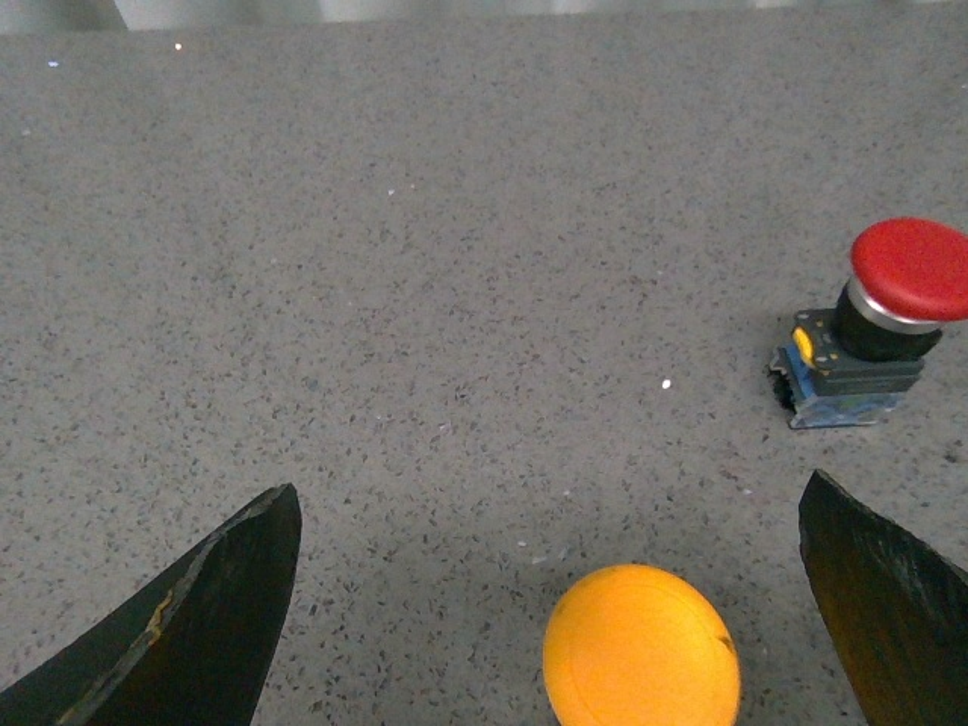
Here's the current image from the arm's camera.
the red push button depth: 17 cm
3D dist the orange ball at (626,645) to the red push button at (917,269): 14 cm
